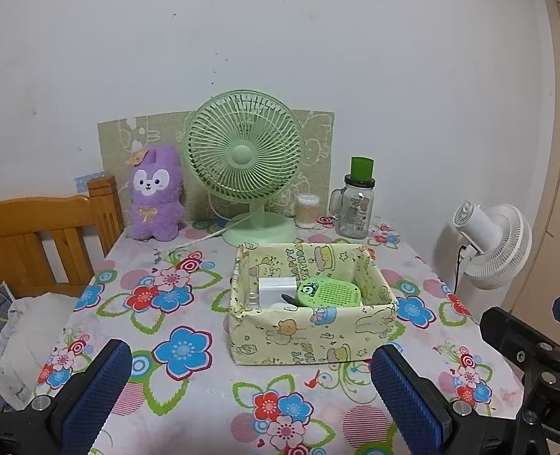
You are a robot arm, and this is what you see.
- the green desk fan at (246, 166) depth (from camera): 0.497 metres.
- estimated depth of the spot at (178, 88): 0.609 metres.
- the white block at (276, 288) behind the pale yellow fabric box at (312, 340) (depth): 0.099 metres.
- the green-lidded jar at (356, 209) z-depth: 0.657 metres.
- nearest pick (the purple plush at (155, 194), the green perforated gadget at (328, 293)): The green perforated gadget.
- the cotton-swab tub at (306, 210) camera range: 0.712 metres.
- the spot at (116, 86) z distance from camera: 0.568 metres.
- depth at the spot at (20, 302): 0.489 metres.
